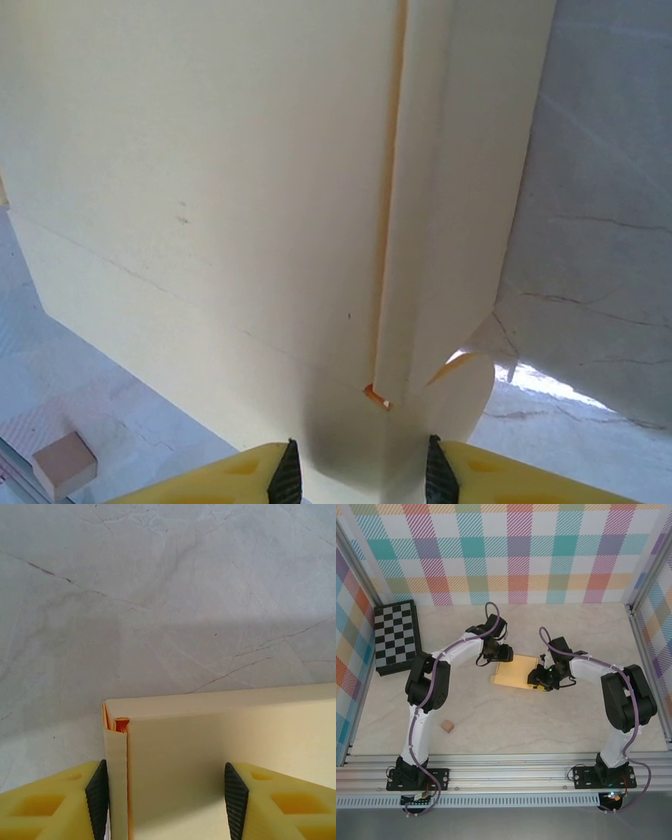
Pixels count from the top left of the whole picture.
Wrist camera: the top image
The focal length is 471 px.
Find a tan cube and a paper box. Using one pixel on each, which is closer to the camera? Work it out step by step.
Tan cube: at (62, 465), depth ≈ 32.6 cm
Paper box: at (240, 179), depth ≈ 8.3 cm
Comparison: 8.3 < 32.6
Closer: paper box
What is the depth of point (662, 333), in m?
0.09
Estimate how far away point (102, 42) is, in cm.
9.2
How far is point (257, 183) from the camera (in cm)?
8.1
